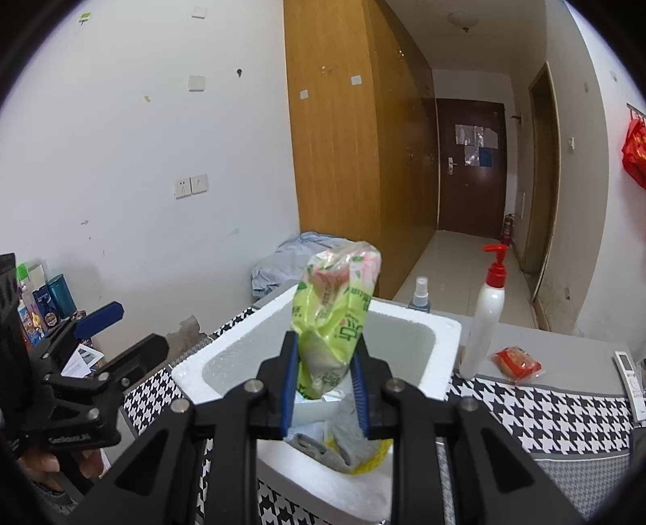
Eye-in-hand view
> Suppose the right side of the image were blacked out. Would the part of the open white foam box located at [444, 327] be hidden?
Yes.
> Counting items across the picture from one side, which side, left or right, should you count from for the small spray bottle located at [420, 295] to be counted after the red packet located at [517, 364]?
Right.
> Which direction, left or right, should a viewer glance to move from the red packet located at [517, 364] over to the small spray bottle located at [420, 295] in this picture?
Left.
